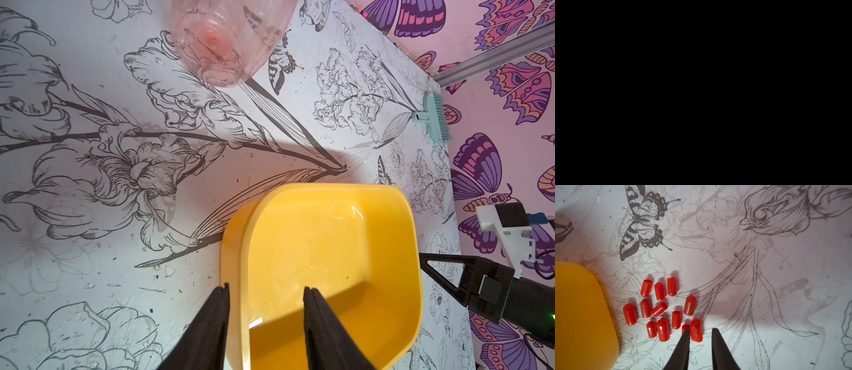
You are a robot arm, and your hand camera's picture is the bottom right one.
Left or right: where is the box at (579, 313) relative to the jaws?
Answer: left
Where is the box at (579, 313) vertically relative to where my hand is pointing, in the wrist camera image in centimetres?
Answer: up: 0.9cm
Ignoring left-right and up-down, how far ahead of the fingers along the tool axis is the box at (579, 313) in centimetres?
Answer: 1.4cm
